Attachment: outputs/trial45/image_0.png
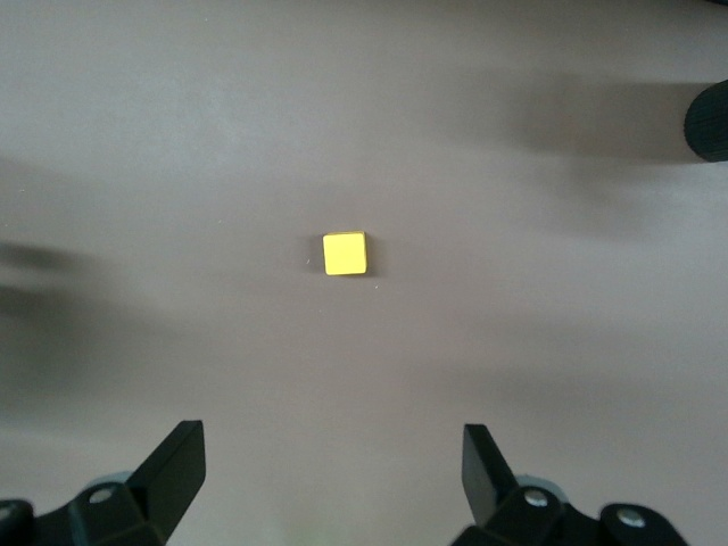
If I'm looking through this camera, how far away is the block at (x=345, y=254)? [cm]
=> 54.5 cm
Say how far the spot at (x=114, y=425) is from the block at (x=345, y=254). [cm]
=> 44.6 cm
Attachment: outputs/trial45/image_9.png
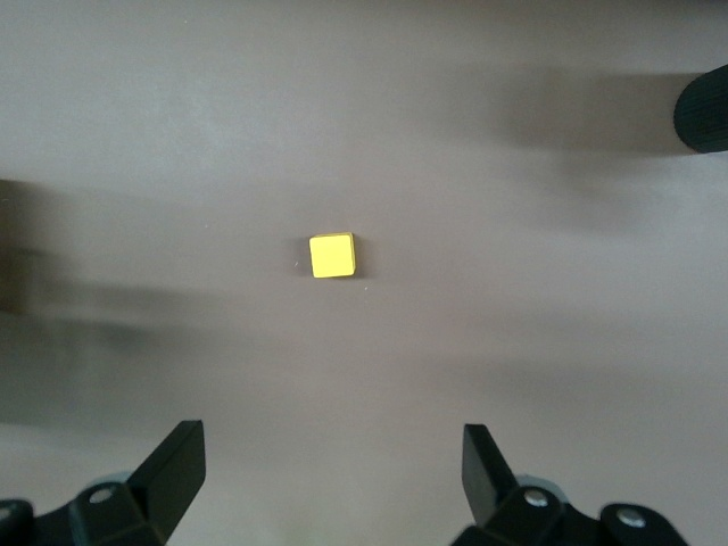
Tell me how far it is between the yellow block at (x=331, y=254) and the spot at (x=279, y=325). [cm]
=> 14.2 cm
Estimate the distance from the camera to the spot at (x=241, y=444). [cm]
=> 64.2 cm
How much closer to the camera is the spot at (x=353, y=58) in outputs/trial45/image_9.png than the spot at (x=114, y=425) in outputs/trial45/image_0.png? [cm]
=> 11.2 cm
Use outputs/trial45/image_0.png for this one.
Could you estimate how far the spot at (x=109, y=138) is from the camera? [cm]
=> 58.1 cm
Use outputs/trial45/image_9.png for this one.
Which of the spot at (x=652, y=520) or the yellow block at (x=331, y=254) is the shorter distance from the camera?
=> the spot at (x=652, y=520)
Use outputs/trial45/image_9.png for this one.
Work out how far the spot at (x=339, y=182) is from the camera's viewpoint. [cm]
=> 57.0 cm
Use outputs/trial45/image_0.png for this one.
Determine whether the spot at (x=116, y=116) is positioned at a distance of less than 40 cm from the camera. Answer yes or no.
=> no
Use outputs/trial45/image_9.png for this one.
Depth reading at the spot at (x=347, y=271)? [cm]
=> 54.0 cm
